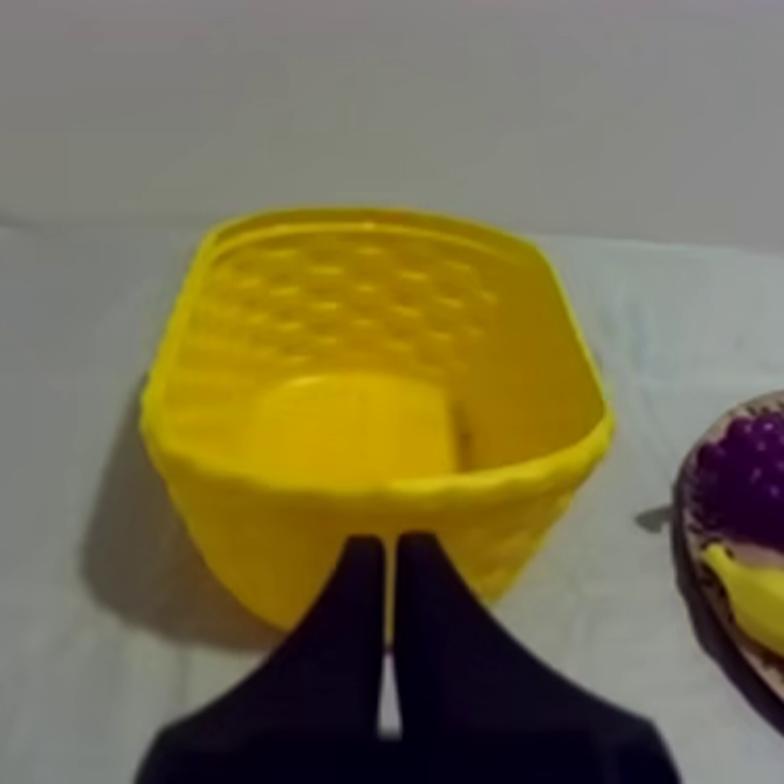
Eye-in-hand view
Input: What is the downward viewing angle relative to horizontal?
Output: About 37 degrees
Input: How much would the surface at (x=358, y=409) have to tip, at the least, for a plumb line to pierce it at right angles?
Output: About 2 degrees
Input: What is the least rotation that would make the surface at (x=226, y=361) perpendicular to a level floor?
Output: About 12 degrees
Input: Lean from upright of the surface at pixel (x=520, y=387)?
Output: About 13 degrees
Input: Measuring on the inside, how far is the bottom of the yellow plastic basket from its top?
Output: About 11.3 cm
